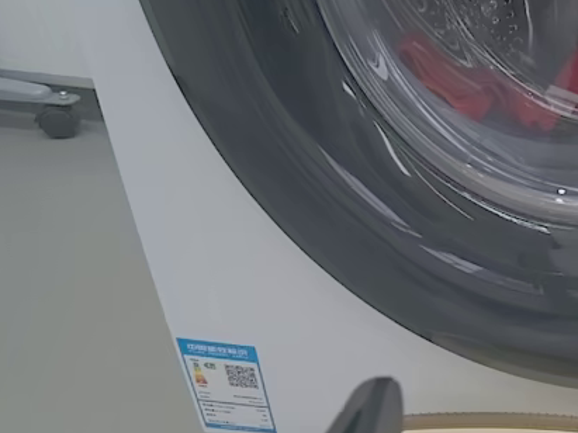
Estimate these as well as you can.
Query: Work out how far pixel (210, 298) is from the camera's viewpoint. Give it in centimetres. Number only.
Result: 54
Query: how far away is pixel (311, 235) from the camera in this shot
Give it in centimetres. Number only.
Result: 43
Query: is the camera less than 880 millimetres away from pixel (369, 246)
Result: yes
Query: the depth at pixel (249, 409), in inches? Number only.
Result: 23
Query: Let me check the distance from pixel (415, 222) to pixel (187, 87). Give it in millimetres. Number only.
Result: 143
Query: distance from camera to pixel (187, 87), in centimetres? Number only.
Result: 43
